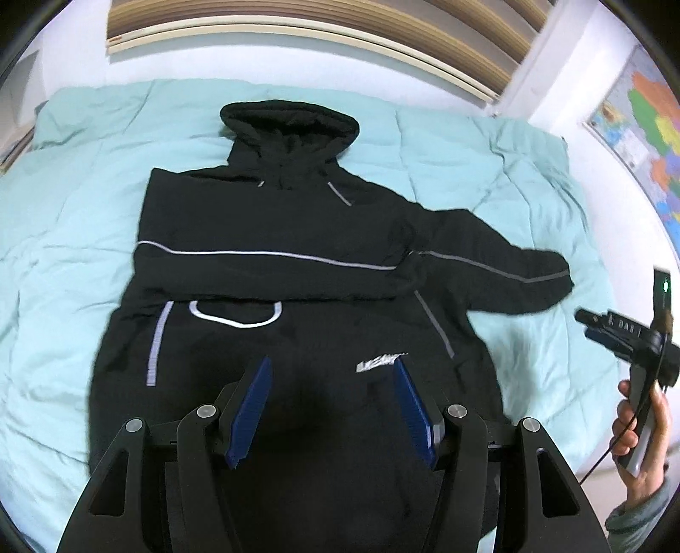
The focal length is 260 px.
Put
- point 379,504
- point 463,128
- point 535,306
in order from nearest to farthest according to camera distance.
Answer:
point 379,504 → point 535,306 → point 463,128

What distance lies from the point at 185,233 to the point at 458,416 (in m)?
0.346

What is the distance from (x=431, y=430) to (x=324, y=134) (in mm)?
569

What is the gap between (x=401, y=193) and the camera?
1.703 feet

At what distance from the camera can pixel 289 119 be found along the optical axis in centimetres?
45.2

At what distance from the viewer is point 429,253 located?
410 millimetres

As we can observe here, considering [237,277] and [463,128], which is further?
[463,128]

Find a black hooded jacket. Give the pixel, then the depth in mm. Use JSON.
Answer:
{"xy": [272, 229], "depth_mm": 347}

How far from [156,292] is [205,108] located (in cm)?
50.6

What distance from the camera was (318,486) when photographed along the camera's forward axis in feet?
0.641

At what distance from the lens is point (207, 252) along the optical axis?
0.298 m

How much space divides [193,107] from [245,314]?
563 millimetres

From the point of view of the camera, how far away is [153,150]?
0.360 meters

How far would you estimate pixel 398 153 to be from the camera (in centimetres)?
59.5

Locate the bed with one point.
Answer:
(63, 238)

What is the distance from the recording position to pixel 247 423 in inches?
3.02

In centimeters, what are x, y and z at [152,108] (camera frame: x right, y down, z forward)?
(-47.0, -45.7, 41.9)

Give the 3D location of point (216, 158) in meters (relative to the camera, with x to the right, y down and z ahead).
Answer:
(-0.220, -0.235, 0.399)

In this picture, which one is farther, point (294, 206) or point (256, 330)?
point (294, 206)
